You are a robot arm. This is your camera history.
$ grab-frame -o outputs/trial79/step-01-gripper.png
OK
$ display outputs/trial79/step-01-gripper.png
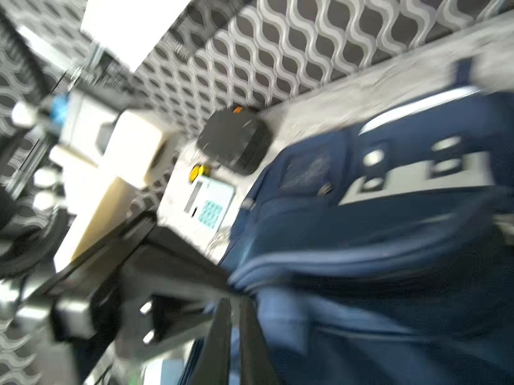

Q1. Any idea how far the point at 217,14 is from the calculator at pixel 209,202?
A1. Best guess: 16.3 inches.

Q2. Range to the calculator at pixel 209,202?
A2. Roughly 23.3 inches.

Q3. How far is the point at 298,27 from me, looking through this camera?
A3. Looks like 17.8 inches.

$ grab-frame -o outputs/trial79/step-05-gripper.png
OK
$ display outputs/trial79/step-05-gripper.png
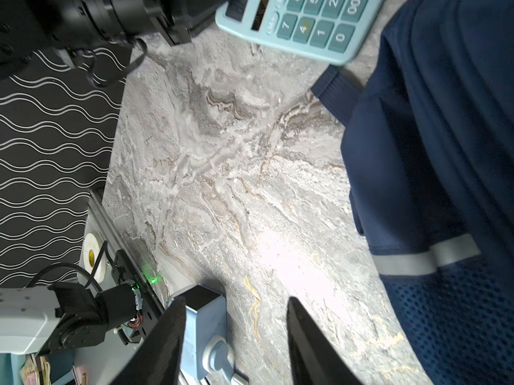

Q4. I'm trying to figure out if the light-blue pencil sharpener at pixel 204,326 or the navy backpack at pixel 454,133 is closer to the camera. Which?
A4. The navy backpack is closer to the camera.

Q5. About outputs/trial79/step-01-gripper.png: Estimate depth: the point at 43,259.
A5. Estimated at 5.6 inches.

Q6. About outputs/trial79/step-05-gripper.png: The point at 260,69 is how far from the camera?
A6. Approximately 9.5 inches.

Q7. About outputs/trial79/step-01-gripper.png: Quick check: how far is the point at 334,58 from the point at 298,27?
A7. Just about 4.0 inches.

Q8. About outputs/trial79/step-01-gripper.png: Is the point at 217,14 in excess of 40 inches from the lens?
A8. No

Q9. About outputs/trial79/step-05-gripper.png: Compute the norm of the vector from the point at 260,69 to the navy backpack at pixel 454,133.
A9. Somewhere around 7.4 inches.

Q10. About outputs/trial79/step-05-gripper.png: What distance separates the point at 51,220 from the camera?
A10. Somewhere near 19.0 inches.

